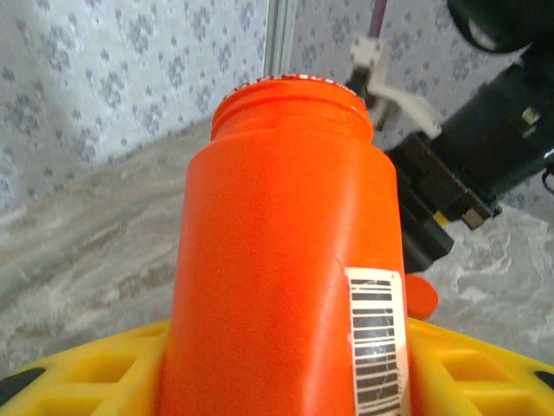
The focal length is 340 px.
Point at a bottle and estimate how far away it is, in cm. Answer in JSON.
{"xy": [286, 243], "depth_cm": 5.8}
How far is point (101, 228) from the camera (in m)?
0.410
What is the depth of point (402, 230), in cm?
18.7
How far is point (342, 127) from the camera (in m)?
0.075
